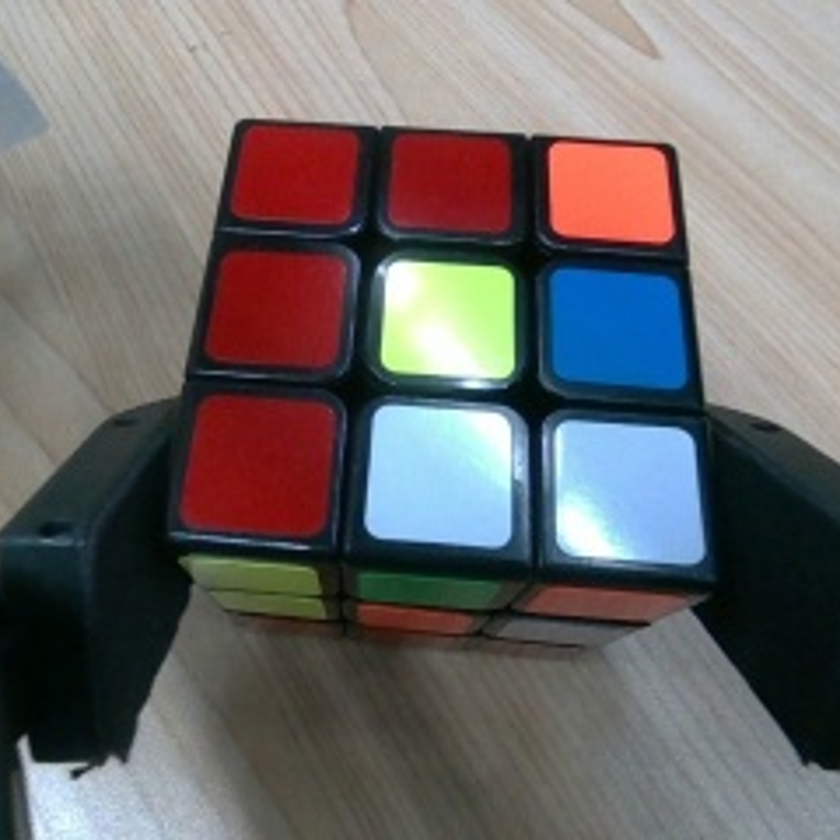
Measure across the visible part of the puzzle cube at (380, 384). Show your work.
True size ~ 5.2 cm
Edge pixels: (187, 374), (701, 403)
Size in the image = sqrt((701 - 187)**2 + (403 - 374)**2) = 515 px
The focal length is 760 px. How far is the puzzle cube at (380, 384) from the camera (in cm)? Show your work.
Depth = focal length * true size / size in the image = 760 * 5.2 / 515 = 7.7 cm
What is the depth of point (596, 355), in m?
0.08
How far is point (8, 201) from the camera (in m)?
0.16
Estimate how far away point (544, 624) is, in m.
0.09
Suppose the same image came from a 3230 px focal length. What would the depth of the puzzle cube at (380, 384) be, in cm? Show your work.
Depth = focal length * true size / size in the image = 3230 * 5.2 / 515 = 32.6 cm
